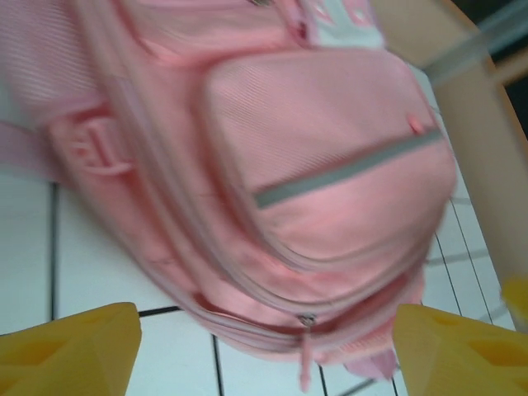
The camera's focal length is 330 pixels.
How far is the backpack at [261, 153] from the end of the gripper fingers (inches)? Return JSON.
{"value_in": 4}

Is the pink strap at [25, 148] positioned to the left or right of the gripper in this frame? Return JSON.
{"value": "left"}

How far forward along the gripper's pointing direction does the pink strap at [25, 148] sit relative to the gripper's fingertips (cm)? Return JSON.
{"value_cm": 12}

